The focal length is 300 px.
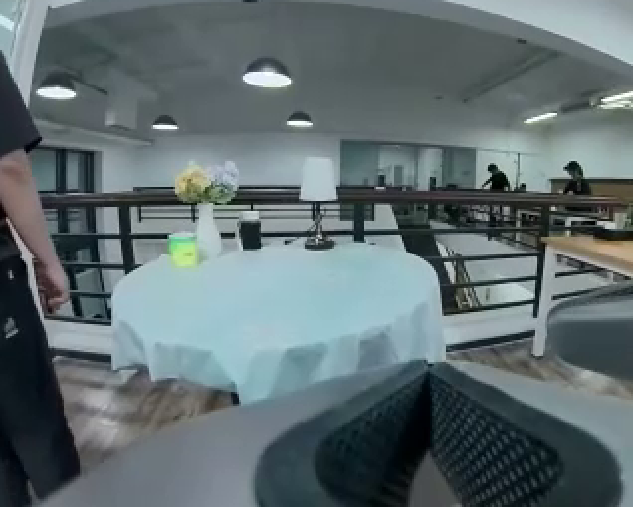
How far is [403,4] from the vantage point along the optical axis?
4.551 ft

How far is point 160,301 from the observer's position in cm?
75.0

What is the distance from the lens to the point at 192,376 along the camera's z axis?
0.578 metres

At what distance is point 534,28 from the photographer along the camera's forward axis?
1.270 m

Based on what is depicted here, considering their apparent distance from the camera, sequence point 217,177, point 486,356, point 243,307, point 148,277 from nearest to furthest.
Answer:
1. point 243,307
2. point 148,277
3. point 217,177
4. point 486,356

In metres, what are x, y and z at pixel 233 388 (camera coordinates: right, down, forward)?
(-0.154, 0.237, 0.545)

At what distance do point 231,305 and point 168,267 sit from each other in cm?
43.5

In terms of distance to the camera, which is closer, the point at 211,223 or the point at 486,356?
the point at 211,223

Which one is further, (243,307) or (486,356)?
(486,356)

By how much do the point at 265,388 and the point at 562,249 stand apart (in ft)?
4.933

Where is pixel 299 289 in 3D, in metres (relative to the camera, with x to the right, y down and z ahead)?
(-0.045, 0.093, 0.813)

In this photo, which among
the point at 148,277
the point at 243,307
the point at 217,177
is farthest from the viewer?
the point at 217,177

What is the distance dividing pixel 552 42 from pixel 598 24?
1.640ft

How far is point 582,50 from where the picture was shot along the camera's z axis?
1.302 m

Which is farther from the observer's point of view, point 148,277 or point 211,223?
point 211,223

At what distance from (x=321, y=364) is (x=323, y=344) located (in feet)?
0.130

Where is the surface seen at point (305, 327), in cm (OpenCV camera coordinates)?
(-2.4, 14.2, 60.1)

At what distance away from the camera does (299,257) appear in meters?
1.146

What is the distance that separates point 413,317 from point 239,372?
37.5cm

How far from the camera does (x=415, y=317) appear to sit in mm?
668

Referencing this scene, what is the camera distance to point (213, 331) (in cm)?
60.2

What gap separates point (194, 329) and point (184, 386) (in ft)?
4.094

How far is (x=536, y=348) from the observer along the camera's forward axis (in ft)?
4.741
